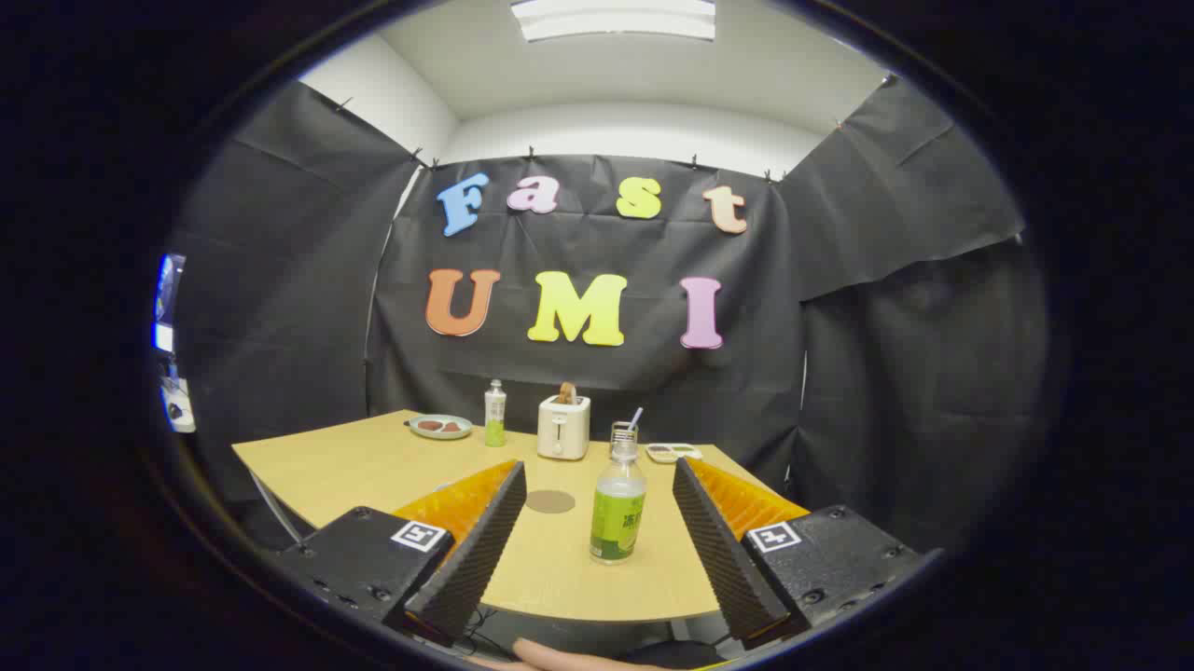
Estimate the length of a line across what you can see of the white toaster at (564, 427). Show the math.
Physical size ≈ 12.9 cm
Edge pixels: (538, 426), (589, 428)
Size in pixels = sqrt((589 - 538)^2 + (428 - 426)^2) = 51 px
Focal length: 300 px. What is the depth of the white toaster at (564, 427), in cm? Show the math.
Distance = focal length * physical size / size in pixels = 300 * 12.9 / 51 = 75.9 cm
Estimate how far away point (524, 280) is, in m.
1.091
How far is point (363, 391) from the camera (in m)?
0.951
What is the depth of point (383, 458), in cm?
50.6
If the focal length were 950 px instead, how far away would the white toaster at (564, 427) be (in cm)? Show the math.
Distance = focal length * physical size / size in pixels = 950 * 12.9 / 51 = 240.3 cm
